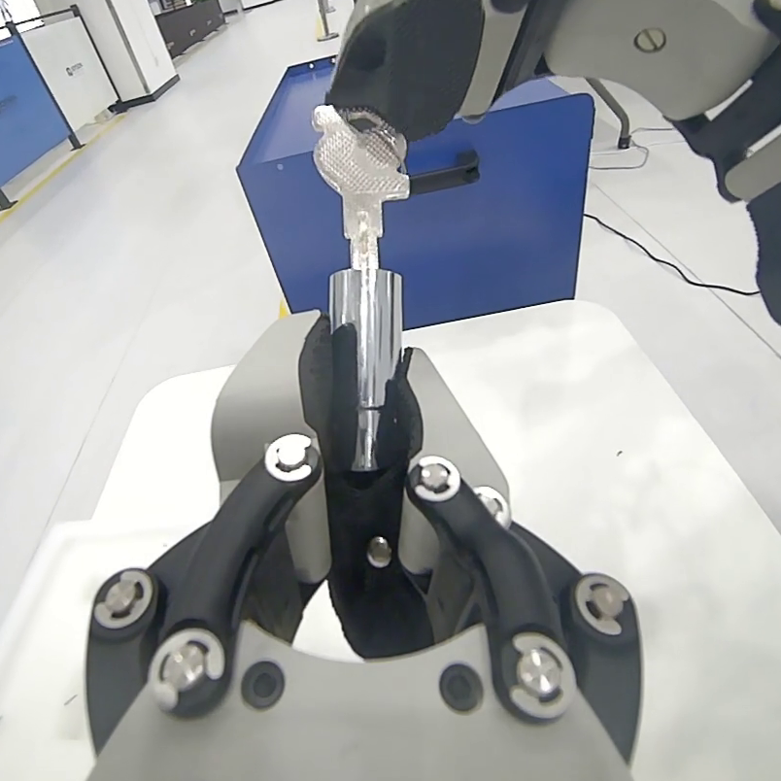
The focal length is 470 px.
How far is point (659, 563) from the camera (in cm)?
33.4
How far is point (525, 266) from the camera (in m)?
0.616
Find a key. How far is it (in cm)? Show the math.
Pixel: (359, 163)
Edge pixels: (335, 189), (408, 183)
Span in the image = sqrt((408 - 335)^2 + (189 - 183)^2) = 73 px
Physical span ≈ 2.1 cm
Distance = focal length * physical span / span in the image = 470 * 2.1 / 73 = 13.5 cm
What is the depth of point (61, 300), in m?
2.209
